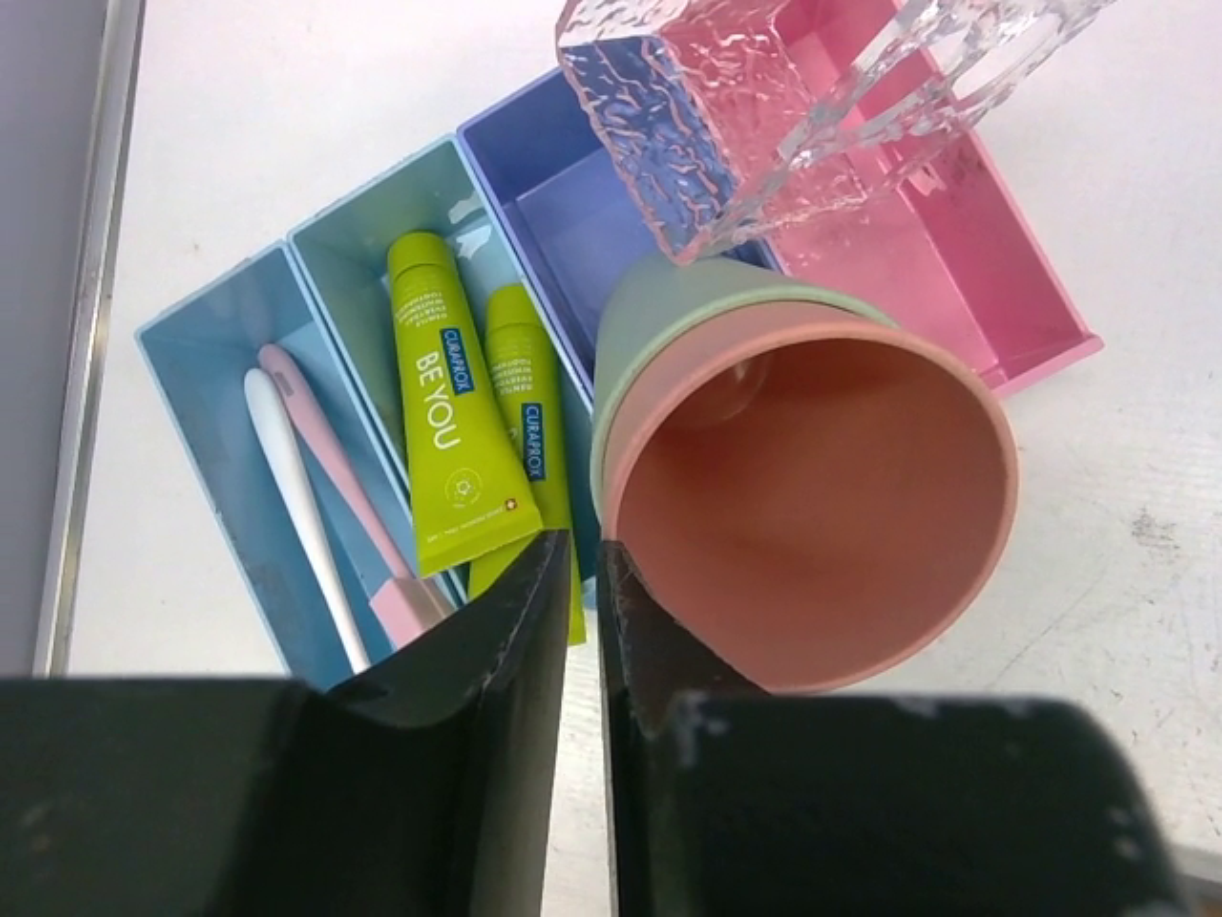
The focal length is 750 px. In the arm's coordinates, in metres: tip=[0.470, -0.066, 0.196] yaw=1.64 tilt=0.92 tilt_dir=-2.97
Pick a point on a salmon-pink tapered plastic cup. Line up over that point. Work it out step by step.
Salmon-pink tapered plastic cup: at (804, 469)
Going straight down, the gripper lands at: (658, 520)
Offset right in the picture ~ 0.051 m
Offset up in the picture ~ 0.018 m
Picture right, in the arm's axes = (cos(yaw), sin(yaw)) = (cos(1.64), sin(1.64)) = (-0.069, 0.998)
Picture up, in the arm's axes = (-sin(yaw), cos(yaw)) = (-0.998, -0.069)
Move = offset right * picture right + offset up * picture up = 0.051 * (-0.069, 0.998) + 0.018 * (-0.998, -0.069) = (-0.021, 0.050) m
New position = tip + move = (0.470, -0.066) + (-0.021, 0.050) = (0.449, -0.016) m
Length of the move = sqrt((-0.021)**2 + 0.050**2) = 0.054 m
Lined up already (within 0.02 m)? 0.054 >= 0.02, so no
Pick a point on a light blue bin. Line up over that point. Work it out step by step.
Light blue bin: at (201, 344)
Going straight down, the gripper lands at: (658, 520)
Offset right in the picture ~ -0.188 m
Offset up in the picture ~ 0.072 m
Picture right, in the arm's axes = (cos(yaw), sin(yaw)) = (cos(1.64), sin(1.64)) = (-0.069, 0.998)
Picture up, in the arm's axes = (-sin(yaw), cos(yaw)) = (-0.998, -0.069)
Move = offset right * picture right + offset up * picture up = -0.188 * (-0.069, 0.998) + 0.072 * (-0.998, -0.069) = (-0.059, -0.193) m
New position = tip + move = (0.470, -0.066) + (-0.059, -0.193) = (0.411, -0.259) m
Length of the move = sqrt((-0.059)**2 + (-0.193)**2) = 0.202 m
Lined up already (within 0.02 m)? 0.202 >= 0.02, so no
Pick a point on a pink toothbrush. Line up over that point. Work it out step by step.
Pink toothbrush: at (409, 602)
Going straight down, the gripper lands at: (658, 520)
Offset right in the picture ~ -0.076 m
Offset up in the picture ~ -0.026 m
Picture right, in the arm's axes = (cos(yaw), sin(yaw)) = (cos(1.64), sin(1.64)) = (-0.069, 0.998)
Picture up, in the arm's axes = (-sin(yaw), cos(yaw)) = (-0.998, -0.069)
Move = offset right * picture right + offset up * picture up = -0.076 * (-0.069, 0.998) + (-0.026) * (-0.998, -0.069) = (0.031, -0.074) m
New position = tip + move = (0.470, -0.066) + (0.031, -0.074) = (0.501, -0.140) m
Length of the move = sqrt(0.031**2 + (-0.074)**2) = 0.080 m
Lined up already (within 0.02 m)? 0.080 >= 0.02, so no
